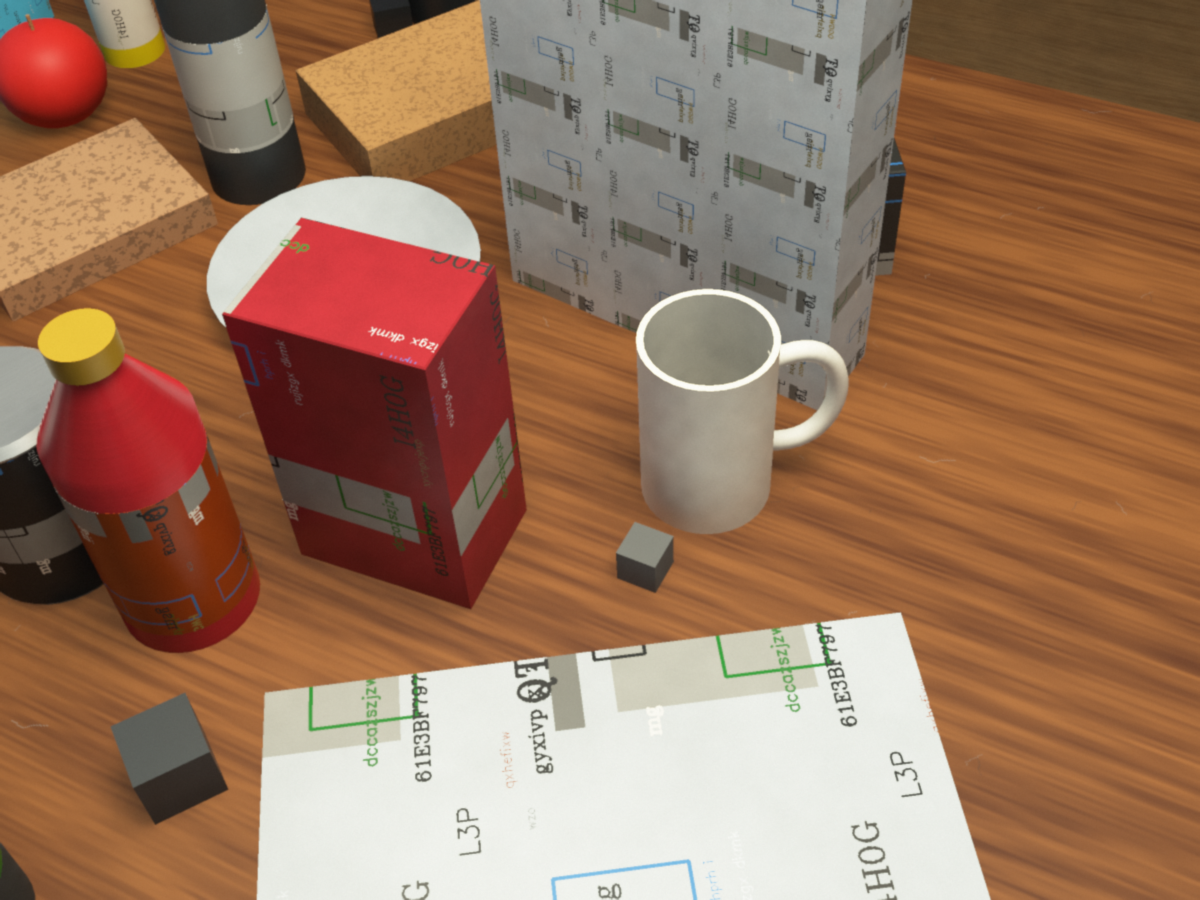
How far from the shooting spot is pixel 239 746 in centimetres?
64.5

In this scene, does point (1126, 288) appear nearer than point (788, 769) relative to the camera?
No

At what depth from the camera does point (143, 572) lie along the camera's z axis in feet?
2.071

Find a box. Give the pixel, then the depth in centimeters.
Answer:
(406, 97), 90.3 centimeters

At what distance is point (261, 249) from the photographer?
0.851 meters

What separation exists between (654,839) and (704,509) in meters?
0.165

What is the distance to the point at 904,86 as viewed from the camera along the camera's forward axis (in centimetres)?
94.8

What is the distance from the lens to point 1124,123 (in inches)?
35.91

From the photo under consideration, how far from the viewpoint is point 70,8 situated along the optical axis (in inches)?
41.49

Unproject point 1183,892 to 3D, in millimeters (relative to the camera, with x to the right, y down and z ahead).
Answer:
(235, 178, 583)

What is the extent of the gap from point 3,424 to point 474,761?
25.3 centimetres

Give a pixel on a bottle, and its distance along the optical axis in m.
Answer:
(143, 489), 0.594 m

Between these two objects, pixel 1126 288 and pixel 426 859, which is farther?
pixel 1126 288

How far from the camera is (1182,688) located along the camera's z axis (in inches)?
25.36

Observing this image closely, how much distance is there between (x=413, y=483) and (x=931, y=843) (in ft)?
0.873

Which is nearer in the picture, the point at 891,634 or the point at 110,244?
the point at 891,634

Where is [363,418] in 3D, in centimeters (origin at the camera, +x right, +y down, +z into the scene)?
(-9.9, -1.3, 60.6)

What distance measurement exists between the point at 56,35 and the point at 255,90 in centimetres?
17.1

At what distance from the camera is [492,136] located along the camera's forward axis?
3.012 ft
